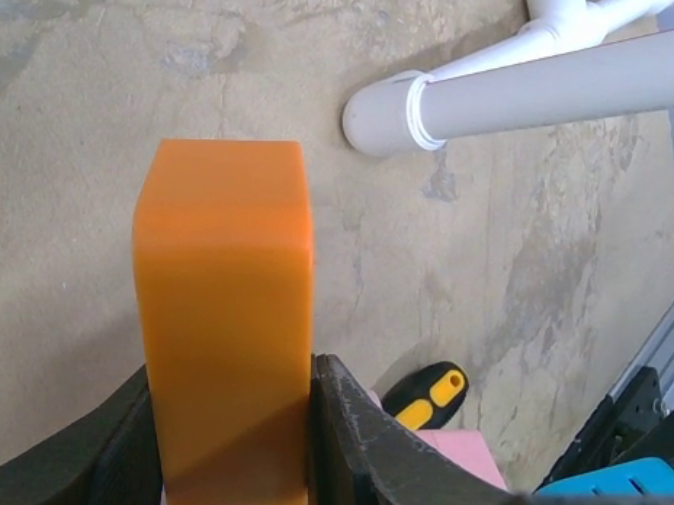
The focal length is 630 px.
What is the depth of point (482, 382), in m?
0.399
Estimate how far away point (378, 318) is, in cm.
33.1
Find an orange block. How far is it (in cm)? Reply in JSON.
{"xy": [222, 212], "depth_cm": 10.2}
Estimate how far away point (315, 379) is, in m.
0.127
